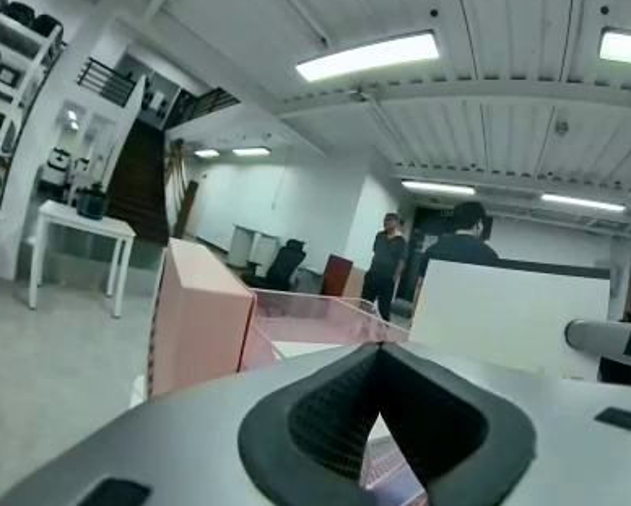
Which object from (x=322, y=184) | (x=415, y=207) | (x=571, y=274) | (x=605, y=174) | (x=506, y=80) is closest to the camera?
(x=571, y=274)

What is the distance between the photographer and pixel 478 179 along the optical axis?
3.08 metres

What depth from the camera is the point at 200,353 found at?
0.20 m

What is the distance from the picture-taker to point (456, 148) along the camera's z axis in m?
2.78

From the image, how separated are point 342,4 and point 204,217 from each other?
213.11 inches

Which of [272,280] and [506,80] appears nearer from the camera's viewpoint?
[506,80]

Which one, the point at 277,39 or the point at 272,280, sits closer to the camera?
the point at 277,39

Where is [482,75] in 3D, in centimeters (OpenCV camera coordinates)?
(134.8, -151.1, 143.2)

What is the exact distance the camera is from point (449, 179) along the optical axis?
3.37 meters

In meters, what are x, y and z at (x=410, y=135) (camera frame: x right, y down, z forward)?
(1.248, -1.601, 2.918)

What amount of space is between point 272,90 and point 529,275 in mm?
3584

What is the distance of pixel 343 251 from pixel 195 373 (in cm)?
346.1

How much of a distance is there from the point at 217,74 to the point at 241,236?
8.676 feet

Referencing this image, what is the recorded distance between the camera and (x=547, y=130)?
1.61m

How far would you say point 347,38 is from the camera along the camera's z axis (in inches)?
64.73

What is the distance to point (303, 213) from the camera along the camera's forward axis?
416.4 cm

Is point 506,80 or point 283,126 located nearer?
point 506,80

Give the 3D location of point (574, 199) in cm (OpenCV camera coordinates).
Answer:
(347.0, -64.6, 211.2)

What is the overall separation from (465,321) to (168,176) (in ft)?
20.82

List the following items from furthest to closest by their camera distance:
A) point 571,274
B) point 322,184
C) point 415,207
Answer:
point 415,207 > point 322,184 > point 571,274

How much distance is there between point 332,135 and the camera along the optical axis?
373.7 centimetres

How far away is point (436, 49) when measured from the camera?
3.485ft

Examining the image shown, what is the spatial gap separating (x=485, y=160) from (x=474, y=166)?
0.30 metres
